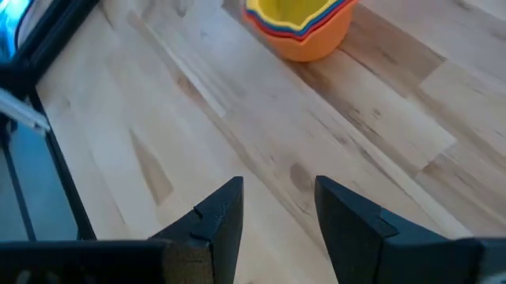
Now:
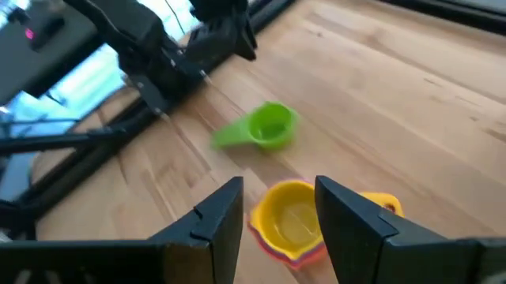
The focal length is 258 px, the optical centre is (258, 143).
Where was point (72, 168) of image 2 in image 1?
[54, 24]
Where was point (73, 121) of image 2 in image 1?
out of view
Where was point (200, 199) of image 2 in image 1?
[195, 26]
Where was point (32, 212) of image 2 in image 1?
[28, 74]
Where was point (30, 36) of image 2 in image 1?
out of view
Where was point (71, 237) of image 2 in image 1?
[72, 91]
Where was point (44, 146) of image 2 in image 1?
out of view
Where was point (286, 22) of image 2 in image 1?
out of view
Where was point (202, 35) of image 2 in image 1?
out of view
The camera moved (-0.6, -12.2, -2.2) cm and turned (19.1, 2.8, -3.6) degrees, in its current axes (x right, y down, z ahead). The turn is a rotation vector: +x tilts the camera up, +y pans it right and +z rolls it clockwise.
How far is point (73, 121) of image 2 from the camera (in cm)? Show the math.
Match in image 1: out of view, so can't triangulate
Depth by eye ≈ 58.5 cm
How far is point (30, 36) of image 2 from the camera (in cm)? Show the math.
Match in image 1: out of view, so can't triangulate
Depth by eye ≈ 72.1 cm
